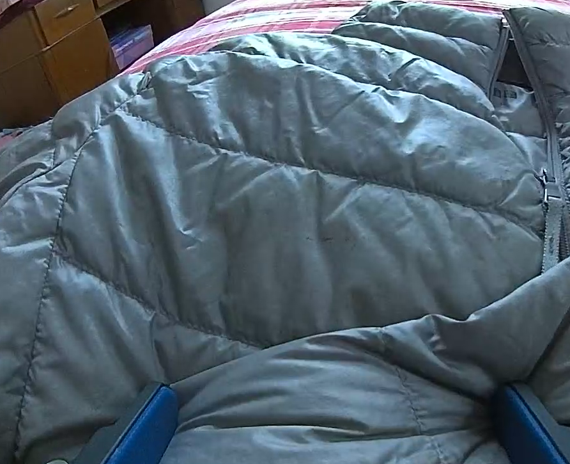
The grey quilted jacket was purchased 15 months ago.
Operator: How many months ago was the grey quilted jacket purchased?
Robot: The grey quilted jacket was purchased 15 months ago.
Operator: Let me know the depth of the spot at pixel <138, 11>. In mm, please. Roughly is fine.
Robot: 1599
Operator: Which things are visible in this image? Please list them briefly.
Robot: Grey quilted jacket, zipper, striped cloth, wooden furniture, purple object, gripper fingers
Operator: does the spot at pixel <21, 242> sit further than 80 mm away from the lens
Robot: Yep
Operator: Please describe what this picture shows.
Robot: A grey quilted jacket with a zipper is spread out in front of two blue-padded gripper fingers, with a striped cloth and brown wooden furniture in the background.
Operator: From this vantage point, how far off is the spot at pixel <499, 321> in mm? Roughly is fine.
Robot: 82
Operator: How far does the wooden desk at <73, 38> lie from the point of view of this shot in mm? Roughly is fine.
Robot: 1141
